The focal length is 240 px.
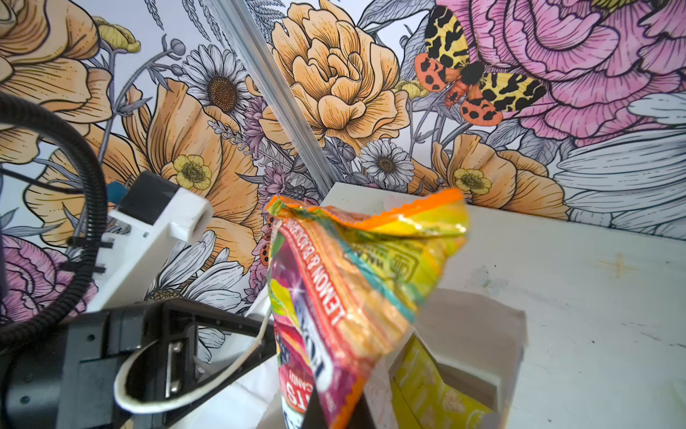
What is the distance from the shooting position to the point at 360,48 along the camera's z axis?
35.2 cm

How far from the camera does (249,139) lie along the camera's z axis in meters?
0.489

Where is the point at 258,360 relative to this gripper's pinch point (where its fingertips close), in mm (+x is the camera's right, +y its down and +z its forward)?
(-54, 37, 74)

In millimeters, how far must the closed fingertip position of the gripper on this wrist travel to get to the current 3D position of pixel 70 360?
119

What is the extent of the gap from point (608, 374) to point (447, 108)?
13.73 inches

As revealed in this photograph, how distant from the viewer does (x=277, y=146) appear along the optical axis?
543 mm

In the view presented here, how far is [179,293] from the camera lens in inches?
17.90

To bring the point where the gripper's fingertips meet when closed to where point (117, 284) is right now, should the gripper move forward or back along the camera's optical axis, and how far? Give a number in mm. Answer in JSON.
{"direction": "forward", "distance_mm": 48}

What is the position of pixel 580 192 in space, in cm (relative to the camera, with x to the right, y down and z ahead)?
(33.9, -4.6, 33.2)

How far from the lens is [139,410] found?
0.116 metres

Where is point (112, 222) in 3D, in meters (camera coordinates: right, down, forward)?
(-0.146, -0.004, 0.156)

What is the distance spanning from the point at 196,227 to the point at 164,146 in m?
0.303

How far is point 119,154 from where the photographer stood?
350mm

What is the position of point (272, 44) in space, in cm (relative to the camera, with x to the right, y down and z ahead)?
(-11.6, -31.1, 43.6)

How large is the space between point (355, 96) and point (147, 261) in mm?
390

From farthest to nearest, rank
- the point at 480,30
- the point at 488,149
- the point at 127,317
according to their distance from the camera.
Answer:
the point at 488,149, the point at 480,30, the point at 127,317

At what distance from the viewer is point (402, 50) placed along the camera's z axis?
0.321 metres

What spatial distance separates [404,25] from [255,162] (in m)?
0.349

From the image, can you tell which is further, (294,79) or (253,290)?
(253,290)

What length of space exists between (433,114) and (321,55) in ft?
0.675

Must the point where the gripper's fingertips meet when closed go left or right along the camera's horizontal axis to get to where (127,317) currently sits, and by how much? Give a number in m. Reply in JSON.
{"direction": "left", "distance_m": 0.103}

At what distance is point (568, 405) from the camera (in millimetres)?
260

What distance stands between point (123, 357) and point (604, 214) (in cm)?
53.5

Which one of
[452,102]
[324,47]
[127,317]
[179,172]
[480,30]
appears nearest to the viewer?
[127,317]

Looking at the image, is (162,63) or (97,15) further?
(162,63)

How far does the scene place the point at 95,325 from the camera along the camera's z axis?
0.113m

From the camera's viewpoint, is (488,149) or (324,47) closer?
(488,149)
